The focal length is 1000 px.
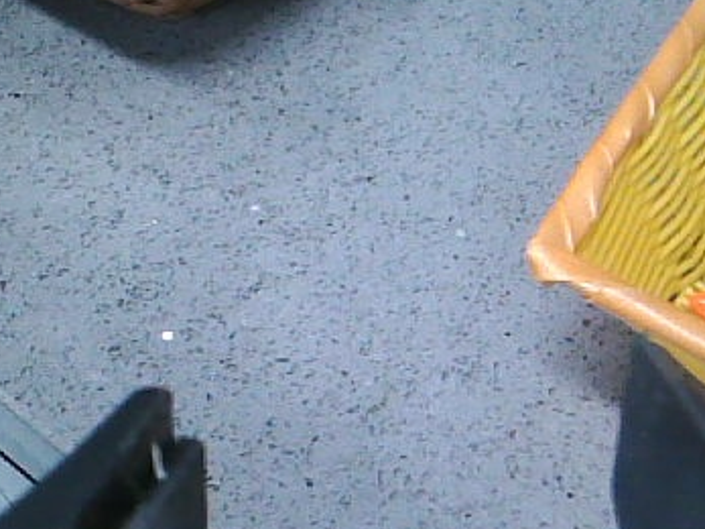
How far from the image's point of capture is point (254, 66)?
0.440 metres

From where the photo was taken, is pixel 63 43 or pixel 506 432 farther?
pixel 63 43

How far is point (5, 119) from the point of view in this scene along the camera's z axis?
426mm

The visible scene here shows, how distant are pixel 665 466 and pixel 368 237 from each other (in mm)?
285

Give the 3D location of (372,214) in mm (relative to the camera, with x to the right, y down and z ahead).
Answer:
(8, -19, 387)

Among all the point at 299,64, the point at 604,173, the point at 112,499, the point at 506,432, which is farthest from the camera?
the point at 299,64

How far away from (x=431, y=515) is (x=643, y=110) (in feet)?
0.476

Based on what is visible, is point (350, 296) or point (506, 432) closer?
point (506, 432)

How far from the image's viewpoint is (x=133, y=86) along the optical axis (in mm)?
435

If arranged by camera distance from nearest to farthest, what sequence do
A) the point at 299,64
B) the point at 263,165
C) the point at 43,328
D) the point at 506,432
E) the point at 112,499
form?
the point at 112,499 < the point at 506,432 < the point at 43,328 < the point at 263,165 < the point at 299,64

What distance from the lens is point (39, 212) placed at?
394 millimetres

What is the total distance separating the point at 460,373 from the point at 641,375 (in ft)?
0.762

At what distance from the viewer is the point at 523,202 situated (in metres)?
0.387

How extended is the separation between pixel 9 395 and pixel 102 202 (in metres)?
0.086

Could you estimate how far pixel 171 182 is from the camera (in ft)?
1.316

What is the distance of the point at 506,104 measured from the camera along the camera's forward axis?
1.375 feet

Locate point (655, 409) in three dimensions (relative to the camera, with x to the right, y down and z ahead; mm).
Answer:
(30, 14, 101)

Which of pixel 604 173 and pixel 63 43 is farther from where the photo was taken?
pixel 63 43

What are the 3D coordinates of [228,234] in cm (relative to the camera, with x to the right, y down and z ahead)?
(-4.7, -1.1, 38.3)

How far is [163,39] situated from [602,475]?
27.0 cm

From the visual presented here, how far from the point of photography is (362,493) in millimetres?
319

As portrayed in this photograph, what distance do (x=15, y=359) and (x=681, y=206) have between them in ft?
0.771

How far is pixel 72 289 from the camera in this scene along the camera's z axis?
0.371 metres
